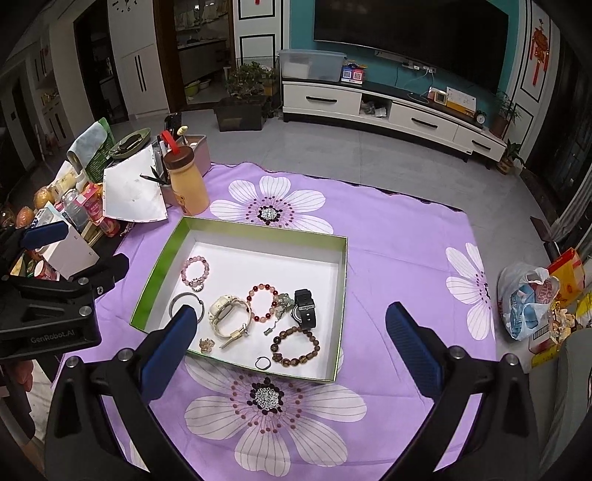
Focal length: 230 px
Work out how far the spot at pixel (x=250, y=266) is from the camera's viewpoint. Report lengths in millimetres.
381 mm

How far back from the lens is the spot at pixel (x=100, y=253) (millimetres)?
393 mm

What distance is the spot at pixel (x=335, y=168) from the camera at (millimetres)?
1350 mm

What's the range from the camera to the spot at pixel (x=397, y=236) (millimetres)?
428 mm

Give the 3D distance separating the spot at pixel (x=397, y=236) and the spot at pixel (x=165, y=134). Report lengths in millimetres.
501 mm

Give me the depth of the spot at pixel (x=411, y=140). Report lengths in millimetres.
1576 mm

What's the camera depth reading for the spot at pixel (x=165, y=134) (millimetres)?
355 mm

